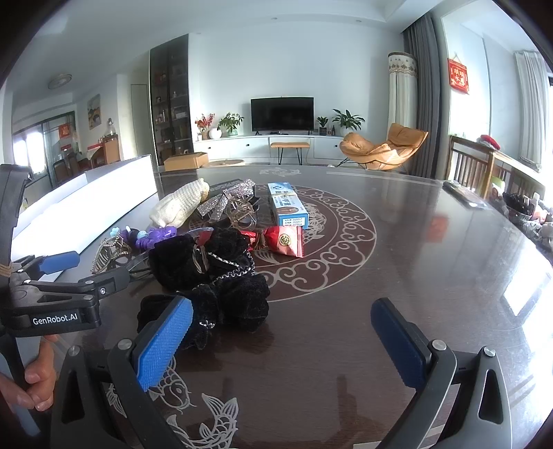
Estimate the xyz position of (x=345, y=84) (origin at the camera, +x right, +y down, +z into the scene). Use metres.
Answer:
(0.869, -2.015, 2.173)

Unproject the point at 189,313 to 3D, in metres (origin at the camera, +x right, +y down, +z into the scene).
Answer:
(-0.048, 0.040, 0.101)

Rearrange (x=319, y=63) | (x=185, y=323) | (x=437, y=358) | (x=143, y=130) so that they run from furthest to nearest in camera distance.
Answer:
(x=143, y=130), (x=319, y=63), (x=185, y=323), (x=437, y=358)

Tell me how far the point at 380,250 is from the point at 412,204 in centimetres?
20.5

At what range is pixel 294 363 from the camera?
12.7 cm

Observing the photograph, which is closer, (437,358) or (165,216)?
(437,358)

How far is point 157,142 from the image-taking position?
111.57 inches

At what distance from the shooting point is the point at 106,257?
211 millimetres

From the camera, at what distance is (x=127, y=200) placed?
35.5 centimetres

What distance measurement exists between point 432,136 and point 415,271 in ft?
7.855

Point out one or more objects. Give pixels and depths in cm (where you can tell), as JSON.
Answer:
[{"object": "red packet", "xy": [285, 240], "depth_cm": 22.7}, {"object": "black scrunchie", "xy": [225, 301], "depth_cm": 14.5}, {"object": "remote", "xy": [463, 197]}]

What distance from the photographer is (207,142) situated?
2.704 meters

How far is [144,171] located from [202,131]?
9.296 feet

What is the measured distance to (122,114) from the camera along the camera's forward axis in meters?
2.801

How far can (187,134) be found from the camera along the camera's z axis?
2.723m

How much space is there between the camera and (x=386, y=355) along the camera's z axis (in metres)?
0.123

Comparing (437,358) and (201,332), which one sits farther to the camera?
(201,332)

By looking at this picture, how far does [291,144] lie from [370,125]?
1.132m
